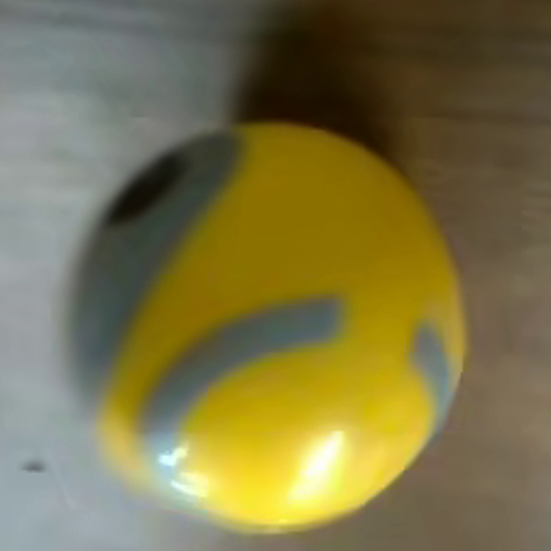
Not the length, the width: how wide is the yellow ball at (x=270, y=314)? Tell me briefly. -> The yellow ball at (x=270, y=314) is roughly 0.050 meters across.
